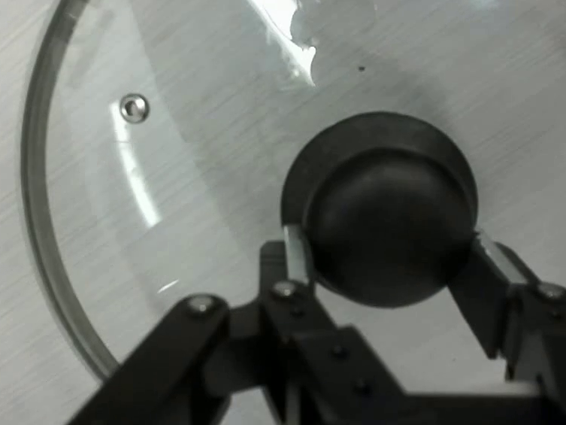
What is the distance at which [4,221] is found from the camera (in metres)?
0.313

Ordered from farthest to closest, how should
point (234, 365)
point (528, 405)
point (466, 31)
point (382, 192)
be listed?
1. point (466, 31)
2. point (382, 192)
3. point (234, 365)
4. point (528, 405)

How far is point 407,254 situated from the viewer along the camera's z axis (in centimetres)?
15.4

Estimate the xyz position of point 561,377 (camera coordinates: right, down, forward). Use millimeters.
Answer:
(46, 28, 93)

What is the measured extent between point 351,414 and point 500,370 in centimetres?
28.7

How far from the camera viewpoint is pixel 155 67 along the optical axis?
276mm

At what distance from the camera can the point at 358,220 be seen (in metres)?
0.152

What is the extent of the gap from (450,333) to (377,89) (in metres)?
0.152

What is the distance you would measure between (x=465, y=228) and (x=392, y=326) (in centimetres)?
18.5

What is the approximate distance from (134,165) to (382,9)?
150mm

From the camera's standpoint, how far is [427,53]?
0.878ft

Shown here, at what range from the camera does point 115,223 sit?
310mm

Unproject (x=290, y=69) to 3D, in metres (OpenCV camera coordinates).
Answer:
(0.004, -0.071, 0.274)

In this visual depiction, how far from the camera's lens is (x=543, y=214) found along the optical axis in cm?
29.6

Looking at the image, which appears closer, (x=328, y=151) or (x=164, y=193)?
(x=328, y=151)

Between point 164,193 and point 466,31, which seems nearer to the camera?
point 466,31

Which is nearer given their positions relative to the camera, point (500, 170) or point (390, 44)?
point (390, 44)

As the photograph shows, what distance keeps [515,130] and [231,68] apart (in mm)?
147

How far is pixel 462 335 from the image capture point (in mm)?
328

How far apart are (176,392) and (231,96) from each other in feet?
0.677

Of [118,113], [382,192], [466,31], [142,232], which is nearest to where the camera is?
[382,192]

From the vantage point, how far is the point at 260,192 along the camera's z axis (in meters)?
0.299

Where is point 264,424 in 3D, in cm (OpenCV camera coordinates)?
(-1.2, 13.6, 35.6)
